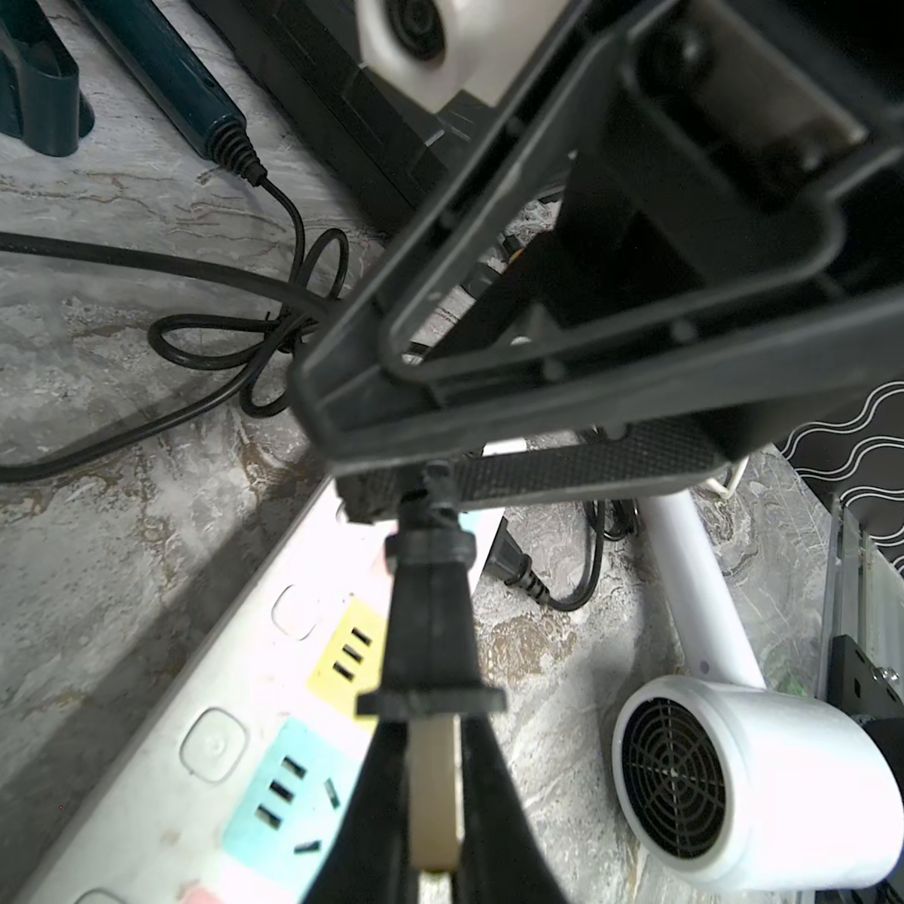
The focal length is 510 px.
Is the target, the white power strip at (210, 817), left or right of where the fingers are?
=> Left.
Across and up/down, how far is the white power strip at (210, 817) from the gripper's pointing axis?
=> 2.4 in left and 2.4 in down.
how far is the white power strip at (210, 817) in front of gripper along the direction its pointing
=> 0.6 in.
